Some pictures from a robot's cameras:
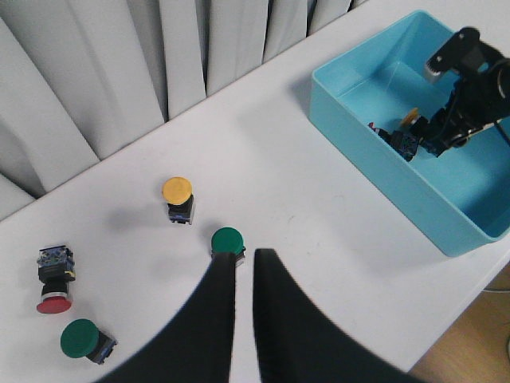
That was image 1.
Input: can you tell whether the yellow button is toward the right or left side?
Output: left
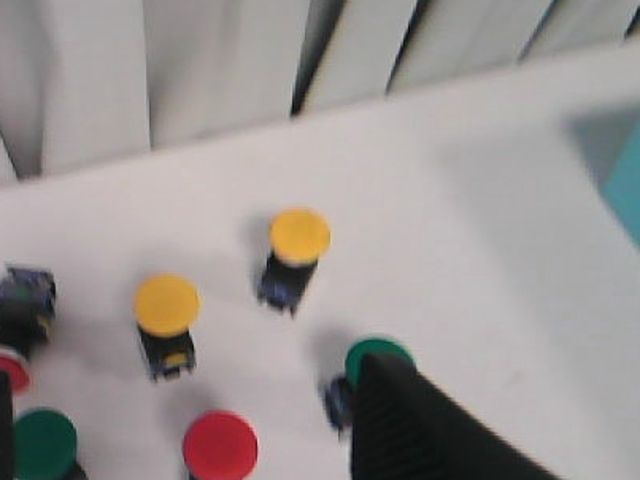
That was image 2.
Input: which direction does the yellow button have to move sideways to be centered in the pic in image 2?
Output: right
